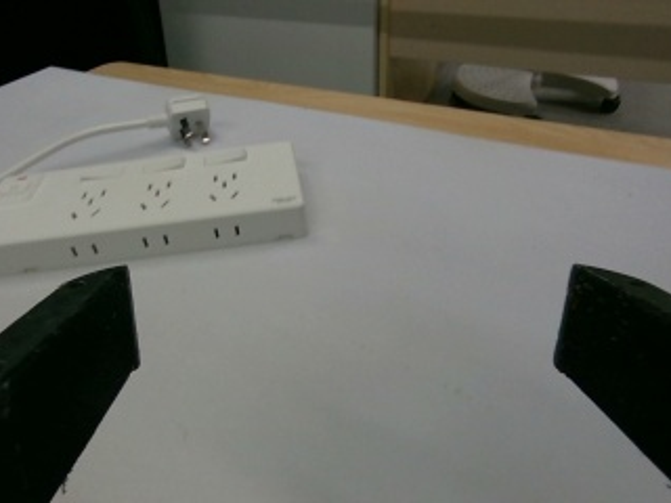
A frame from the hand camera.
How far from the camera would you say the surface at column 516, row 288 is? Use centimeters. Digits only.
24.8
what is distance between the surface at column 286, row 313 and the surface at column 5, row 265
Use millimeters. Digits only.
176
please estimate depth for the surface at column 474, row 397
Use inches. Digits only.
7.8
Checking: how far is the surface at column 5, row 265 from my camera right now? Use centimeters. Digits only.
25.9
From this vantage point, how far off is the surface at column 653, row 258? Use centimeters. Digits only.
26.3
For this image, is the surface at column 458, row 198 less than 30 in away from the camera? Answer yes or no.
Yes
